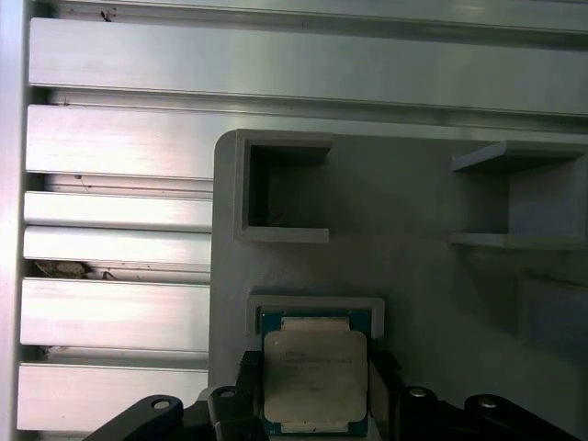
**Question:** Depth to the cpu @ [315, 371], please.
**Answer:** 5.8 inches.

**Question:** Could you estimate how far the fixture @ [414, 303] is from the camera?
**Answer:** 6.5 inches.

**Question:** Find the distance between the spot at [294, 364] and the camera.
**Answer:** 5.8 inches.

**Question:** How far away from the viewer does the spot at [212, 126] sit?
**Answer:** 6.6 inches.

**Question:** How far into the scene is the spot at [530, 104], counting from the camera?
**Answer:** 6.8 inches.

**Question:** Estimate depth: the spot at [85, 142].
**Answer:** 6.6 inches.

